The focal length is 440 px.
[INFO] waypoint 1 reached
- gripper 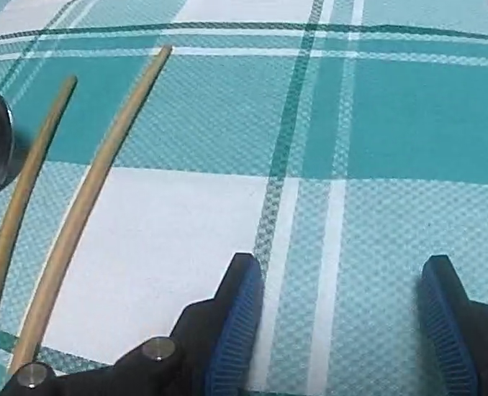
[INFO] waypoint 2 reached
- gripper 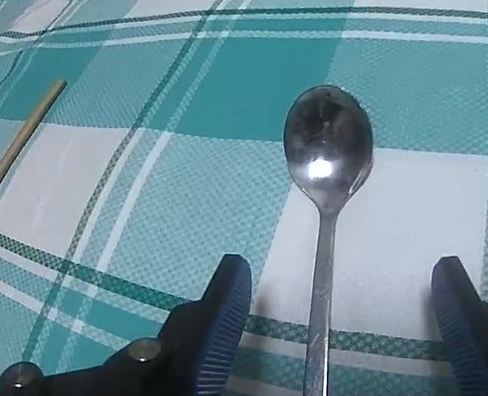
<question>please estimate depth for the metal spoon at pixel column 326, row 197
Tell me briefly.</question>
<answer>163 mm.</answer>
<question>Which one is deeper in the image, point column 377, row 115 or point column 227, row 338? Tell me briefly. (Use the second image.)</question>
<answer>Point column 377, row 115 sits farther back.</answer>
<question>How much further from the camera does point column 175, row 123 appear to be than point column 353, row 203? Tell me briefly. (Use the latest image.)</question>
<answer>Point column 175, row 123 is 54 mm farther back.</answer>
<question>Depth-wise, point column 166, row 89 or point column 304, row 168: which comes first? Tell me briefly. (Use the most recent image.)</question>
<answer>It's point column 304, row 168.</answer>
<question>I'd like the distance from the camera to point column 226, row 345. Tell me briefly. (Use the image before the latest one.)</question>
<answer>93 mm from the camera.</answer>
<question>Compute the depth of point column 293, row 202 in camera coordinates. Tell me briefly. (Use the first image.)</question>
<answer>Around 151 mm.</answer>
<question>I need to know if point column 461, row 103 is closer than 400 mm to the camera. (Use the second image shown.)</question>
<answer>yes</answer>
